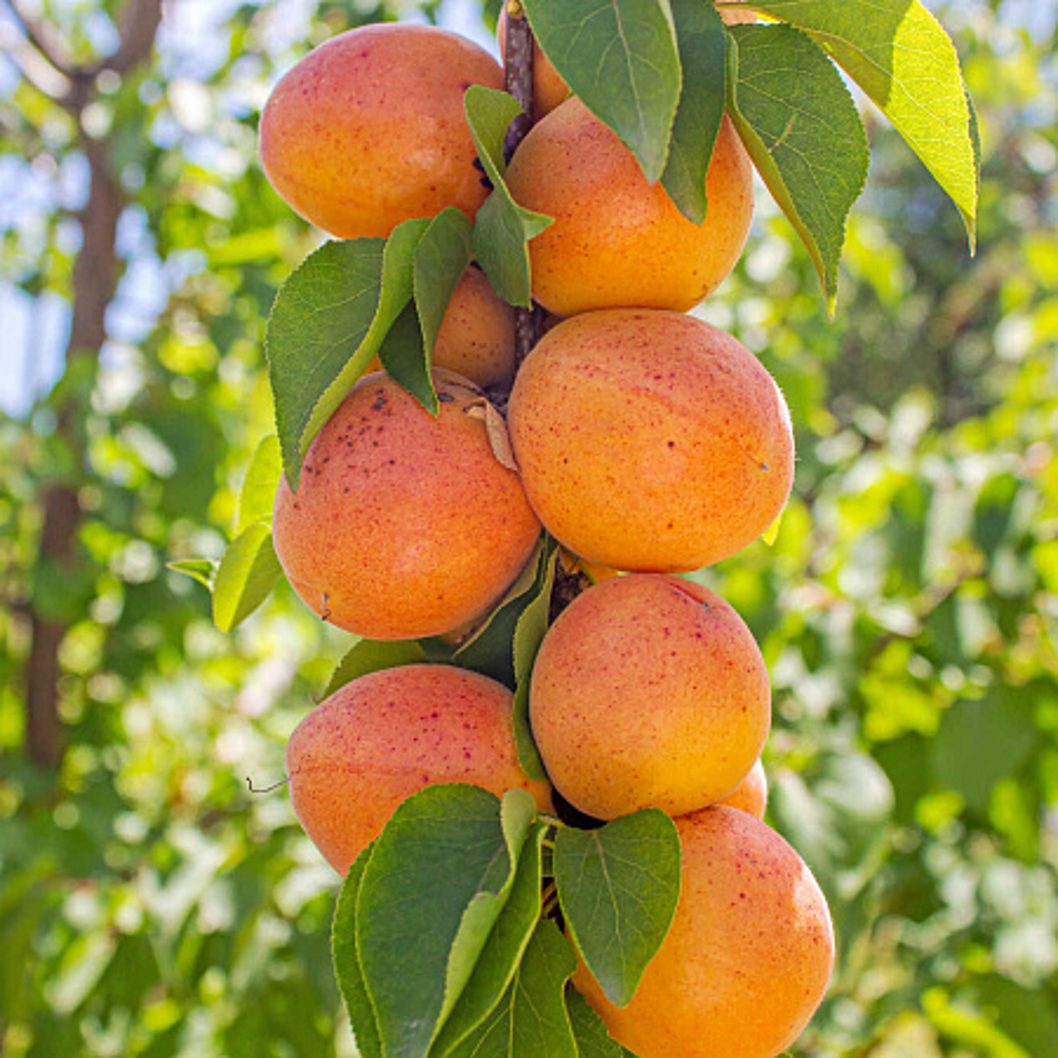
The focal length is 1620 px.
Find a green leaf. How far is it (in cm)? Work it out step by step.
Position in the image: (800, 135)
Edges: (765, 27), (833, 309)
Span in pixels = √((833 - 765)² + (309 - 27)²) = 290 px
Actual span ≈ 5.0 cm
Depth = focal length × actual span / span in pixels = 1620 × 5.0 / 290 = 27.9 cm
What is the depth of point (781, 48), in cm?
28.5
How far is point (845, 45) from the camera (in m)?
0.29
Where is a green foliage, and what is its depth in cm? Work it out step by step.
Position in the image: (499, 205)
Edges: (483, 85), (516, 304)
Span in pixels = √((516 - 483)² + (304 - 85)²) = 221 px
Actual span ≈ 3.8 cm
Depth = focal length × actual span / span in pixels = 1620 × 3.8 / 221 = 27.9 cm
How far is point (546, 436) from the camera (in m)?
0.28
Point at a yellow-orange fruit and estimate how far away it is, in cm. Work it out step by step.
Position in the image: (650, 440)
Edges: (518, 375), (781, 506)
Span in pixels = √((781 - 518)² + (506 - 375)²) = 294 px
Actual span ≈ 5.1 cm
Depth = focal length × actual span / span in pixels = 1620 × 5.1 / 294 = 28.1 cm
